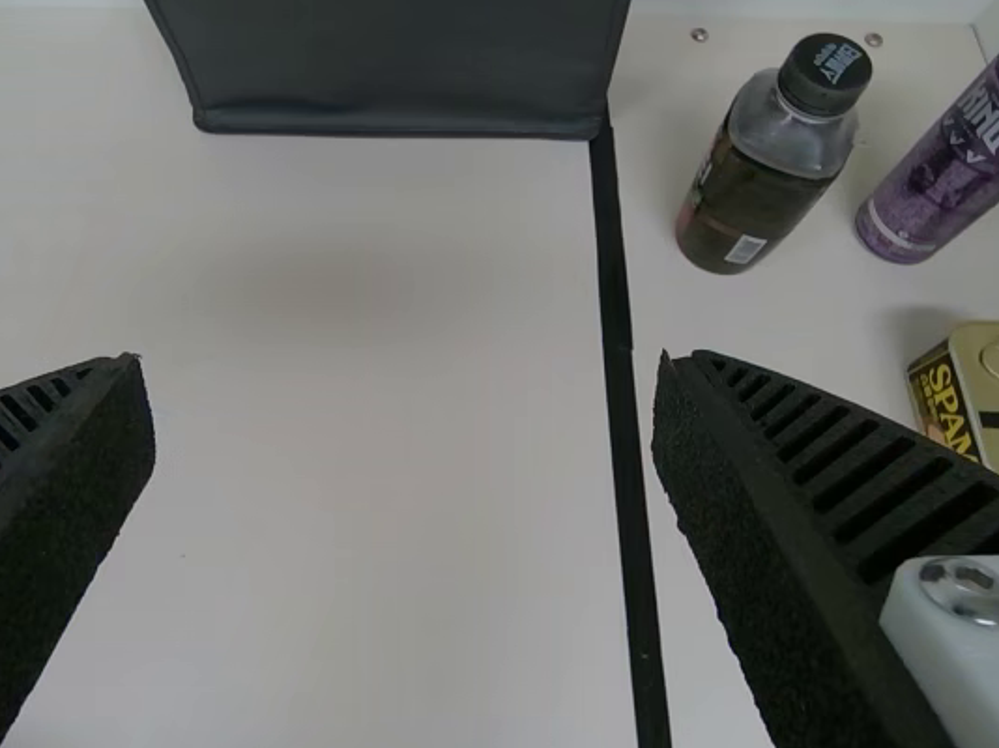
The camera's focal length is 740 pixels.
**Question:** If the purple can at pixel x=992, y=139 were packed so it is in the same image column as the bottle at pixel x=784, y=139, would that mean pushing it right?
[a] no
[b] yes
**Answer:** [a] no

**Question:** After trading the spots of the bottle at pixel x=784, y=139 and the purple can at pixel x=992, y=139, which way would the bottle at pixel x=784, y=139 have moved in the picture, right or left?
[a] right
[b] left
**Answer:** [a] right

